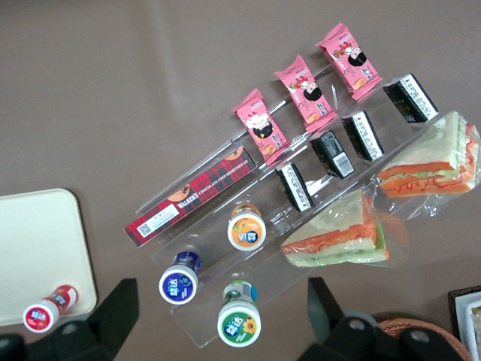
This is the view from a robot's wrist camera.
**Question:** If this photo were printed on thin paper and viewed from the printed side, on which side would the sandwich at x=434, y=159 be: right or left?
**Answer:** right

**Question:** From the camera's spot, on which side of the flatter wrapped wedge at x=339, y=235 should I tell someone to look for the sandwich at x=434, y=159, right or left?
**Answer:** right

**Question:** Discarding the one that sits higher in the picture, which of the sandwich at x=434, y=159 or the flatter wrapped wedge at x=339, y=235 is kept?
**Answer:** the flatter wrapped wedge

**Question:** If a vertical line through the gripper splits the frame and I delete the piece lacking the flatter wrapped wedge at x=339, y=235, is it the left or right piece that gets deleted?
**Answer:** left

